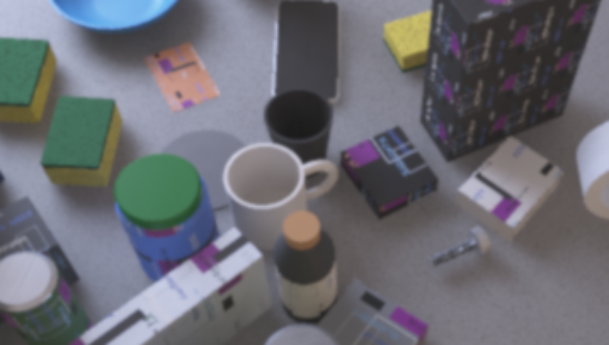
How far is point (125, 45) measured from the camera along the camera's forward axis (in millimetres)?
1031

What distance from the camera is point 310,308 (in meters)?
0.795

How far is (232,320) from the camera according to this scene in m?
0.796

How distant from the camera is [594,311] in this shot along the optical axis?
0.812 meters

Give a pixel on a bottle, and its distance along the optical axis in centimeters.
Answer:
[305,269], 73.9 centimeters

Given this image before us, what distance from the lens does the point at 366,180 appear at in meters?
0.883

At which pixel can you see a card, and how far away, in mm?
[182,77], 1001 mm

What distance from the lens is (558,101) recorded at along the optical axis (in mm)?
920

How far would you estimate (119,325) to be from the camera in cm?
72.3

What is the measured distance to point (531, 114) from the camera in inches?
36.11
